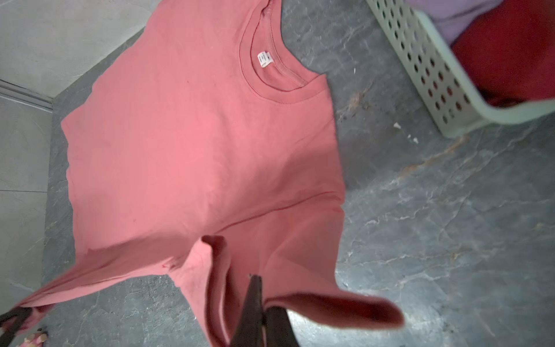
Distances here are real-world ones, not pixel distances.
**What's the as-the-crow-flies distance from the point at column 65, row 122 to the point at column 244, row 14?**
Best guess: 0.588 m.

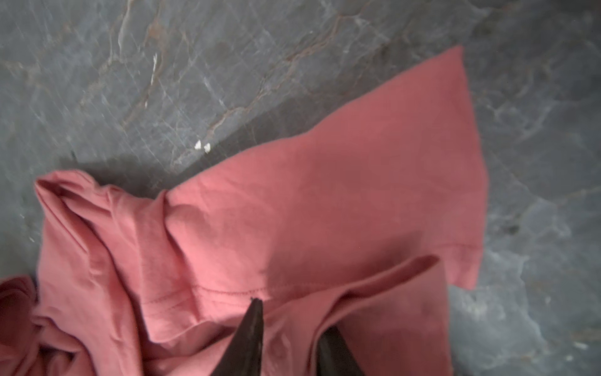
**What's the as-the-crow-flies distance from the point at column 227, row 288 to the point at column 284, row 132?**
Best guess: 0.089 m.

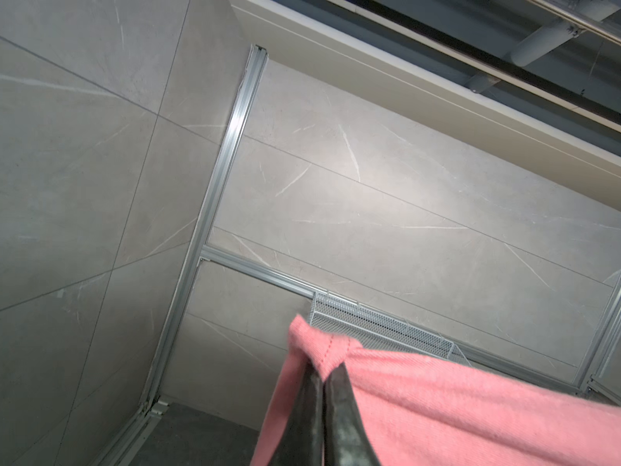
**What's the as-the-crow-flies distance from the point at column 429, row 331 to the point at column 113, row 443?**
Best guess: 0.845 m.

